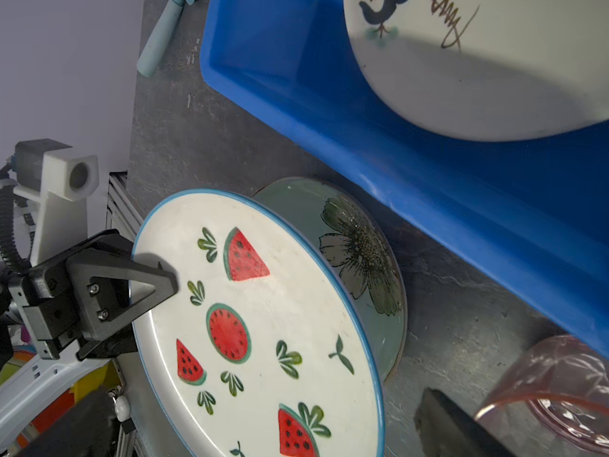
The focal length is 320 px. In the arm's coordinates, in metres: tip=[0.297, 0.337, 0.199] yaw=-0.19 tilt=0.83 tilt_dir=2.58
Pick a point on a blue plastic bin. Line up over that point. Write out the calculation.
Blue plastic bin: pixel (578, 215)
Where the gripper would land: (363, 331)
Offset right in the picture ≈ 0.059 m
Offset up in the picture ≈ 0.041 m
Picture right, in the arm's axes = (cos(yaw), sin(yaw)) = (cos(-0.19), sin(-0.19)) = (0.982, -0.189)
Picture up, in the arm's axes = (-sin(yaw), cos(yaw)) = (0.189, 0.982)
Move = offset right × picture right + offset up × picture up = 0.059 × (0.982, -0.189) + 0.041 × (0.189, 0.982) = (0.066, 0.029) m
Target = tip + move = (0.297, 0.337) + (0.066, 0.029) = (0.363, 0.366) m
Distance to move = √(0.066² + 0.029²) = 0.072 m
Lined up before moving (within 0.02 m)? 0.072 ≥ 0.02, so no
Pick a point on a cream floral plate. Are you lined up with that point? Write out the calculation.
Cream floral plate: pixel (260, 366)
Where the gripper would land: (363, 331)
Offset right in the picture ≈ -0.068 m
Offset up in the picture ≈ -0.050 m
Picture right, in the arm's axes = (cos(yaw), sin(yaw)) = (cos(-0.19), sin(-0.19)) = (0.982, -0.189)
Picture up, in the arm's axes = (-sin(yaw), cos(yaw)) = (0.189, 0.982)
Move = offset right × picture right + offset up × picture up = -0.068 × (0.982, -0.189) + (-0.050) × (0.189, 0.982) = (-0.076, -0.036) m
Target = tip + move = (0.297, 0.337) + (-0.076, -0.036) = (0.221, 0.301) m
Distance to move = √((-0.076)² + (-0.036)²) = 0.084 m
Lined up (within 0.02 m)? 0.084 ≥ 0.02, so no
